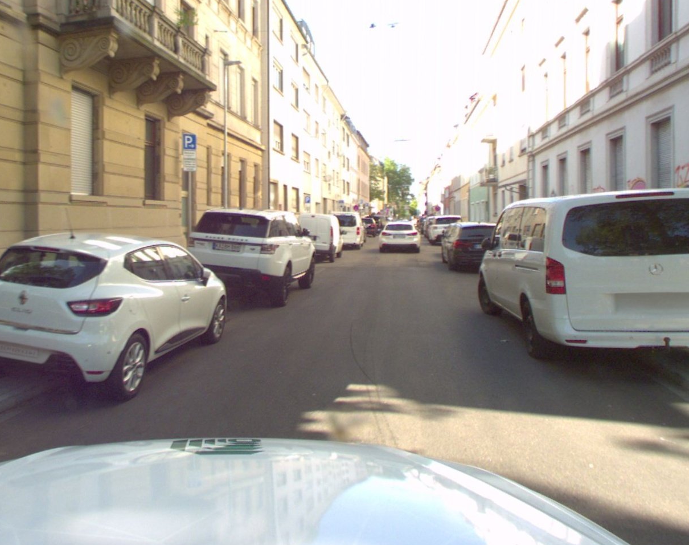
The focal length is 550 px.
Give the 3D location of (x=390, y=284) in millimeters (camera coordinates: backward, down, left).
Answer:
(-14229, 261, -965)

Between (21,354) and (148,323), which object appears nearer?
(21,354)

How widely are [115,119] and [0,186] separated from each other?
3.60 m

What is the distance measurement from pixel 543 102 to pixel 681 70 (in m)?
13.1

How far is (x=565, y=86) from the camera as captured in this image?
22.6 m

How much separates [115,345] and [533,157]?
25.7m

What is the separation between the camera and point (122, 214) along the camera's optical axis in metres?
11.2

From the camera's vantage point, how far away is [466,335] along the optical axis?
27.1ft

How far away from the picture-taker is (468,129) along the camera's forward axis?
5687 centimetres

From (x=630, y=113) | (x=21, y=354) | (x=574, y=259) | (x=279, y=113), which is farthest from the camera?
(x=279, y=113)

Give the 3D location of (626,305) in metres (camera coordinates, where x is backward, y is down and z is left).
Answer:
(-6.35, 0.29, -2.64)

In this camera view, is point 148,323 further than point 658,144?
No

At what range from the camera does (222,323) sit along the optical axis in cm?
768

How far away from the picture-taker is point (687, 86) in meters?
12.9

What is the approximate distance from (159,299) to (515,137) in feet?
97.3

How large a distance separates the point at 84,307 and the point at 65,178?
18.7 ft

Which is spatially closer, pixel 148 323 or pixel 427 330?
pixel 148 323

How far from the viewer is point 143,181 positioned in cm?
1221

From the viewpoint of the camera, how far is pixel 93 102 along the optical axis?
33.6 ft

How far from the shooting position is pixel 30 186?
27.4 ft

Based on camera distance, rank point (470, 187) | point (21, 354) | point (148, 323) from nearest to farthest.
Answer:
point (21, 354)
point (148, 323)
point (470, 187)

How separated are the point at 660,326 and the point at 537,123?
72.7ft

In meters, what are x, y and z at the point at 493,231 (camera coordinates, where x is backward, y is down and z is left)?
(-9.86, -0.69, -2.28)
